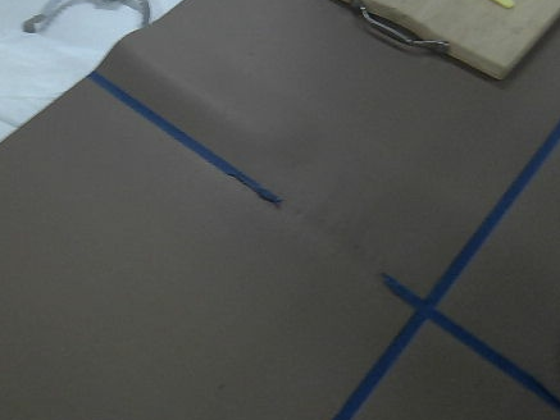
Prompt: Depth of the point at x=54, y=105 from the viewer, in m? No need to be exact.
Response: Around 0.57 m.

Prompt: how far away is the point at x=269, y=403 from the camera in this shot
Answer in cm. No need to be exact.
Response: Its depth is about 43 cm.

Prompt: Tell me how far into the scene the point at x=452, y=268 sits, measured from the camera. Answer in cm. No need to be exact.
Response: Approximately 49 cm.

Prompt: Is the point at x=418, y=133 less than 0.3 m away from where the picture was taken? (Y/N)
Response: N

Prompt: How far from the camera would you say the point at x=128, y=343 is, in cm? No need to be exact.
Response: Roughly 45 cm from the viewpoint.

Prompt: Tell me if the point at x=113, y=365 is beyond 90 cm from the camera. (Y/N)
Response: N

